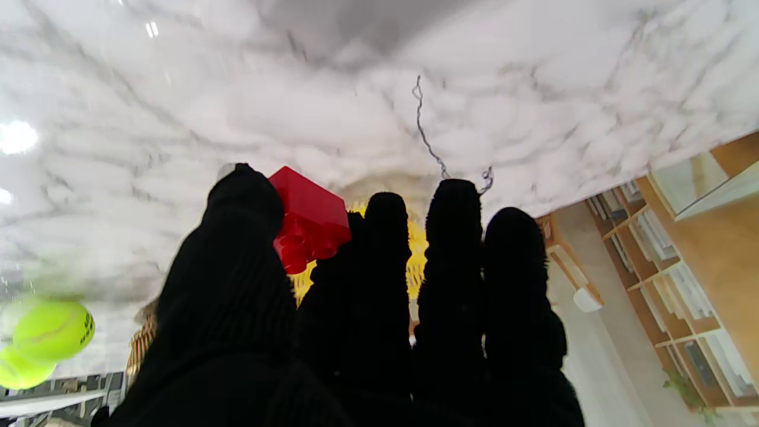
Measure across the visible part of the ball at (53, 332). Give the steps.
Physical size ≈ 6.1 cm
Edges: (53, 302), (53, 362)
Size in pixels = 362 - 302 = 60 px
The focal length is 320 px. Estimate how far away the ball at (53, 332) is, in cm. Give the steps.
Distance = focal length · physical size / size in pixels = 320 · 6.1 / 60 = 32.5 cm
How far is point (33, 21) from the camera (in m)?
0.111
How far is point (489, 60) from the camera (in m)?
0.172
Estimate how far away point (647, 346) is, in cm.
61.3
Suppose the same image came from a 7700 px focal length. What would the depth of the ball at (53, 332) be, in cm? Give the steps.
Distance = focal length · physical size / size in pixels = 7700 · 6.1 / 60 = 782.8 cm
